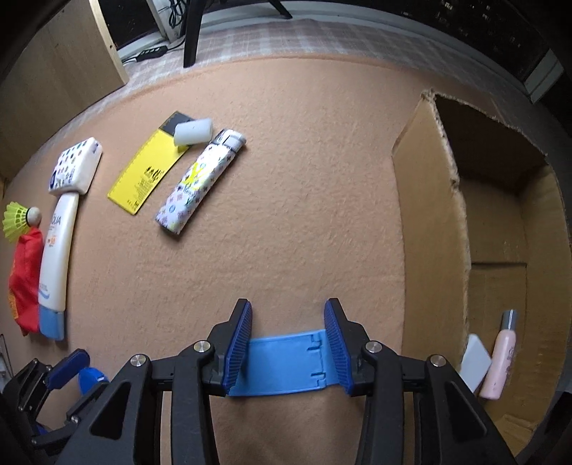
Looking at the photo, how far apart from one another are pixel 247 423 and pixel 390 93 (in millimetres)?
318

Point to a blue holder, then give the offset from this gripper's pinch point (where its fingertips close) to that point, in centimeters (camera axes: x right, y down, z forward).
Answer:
(282, 365), offset (-0.4, 3.8, -0.3)

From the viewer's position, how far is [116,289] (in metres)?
0.141

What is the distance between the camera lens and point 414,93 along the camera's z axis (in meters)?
0.168

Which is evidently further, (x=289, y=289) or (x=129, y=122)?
(x=129, y=122)

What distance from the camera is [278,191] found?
0.149 meters

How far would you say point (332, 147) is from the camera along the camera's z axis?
0.155 metres

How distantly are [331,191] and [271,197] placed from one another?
1.63 inches

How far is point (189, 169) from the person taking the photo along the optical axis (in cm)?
14.5

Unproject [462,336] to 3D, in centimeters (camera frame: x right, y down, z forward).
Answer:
(6.9, 3.5, 6.2)

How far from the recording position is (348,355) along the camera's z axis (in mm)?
76

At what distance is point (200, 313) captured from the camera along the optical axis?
0.448 feet

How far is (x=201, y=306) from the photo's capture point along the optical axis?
0.137 meters

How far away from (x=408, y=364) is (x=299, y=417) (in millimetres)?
95

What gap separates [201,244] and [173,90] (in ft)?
0.640

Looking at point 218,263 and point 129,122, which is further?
point 129,122

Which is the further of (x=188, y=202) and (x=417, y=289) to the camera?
(x=188, y=202)

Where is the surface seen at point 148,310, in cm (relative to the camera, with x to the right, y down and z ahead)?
(-10.4, 4.6, 13.8)
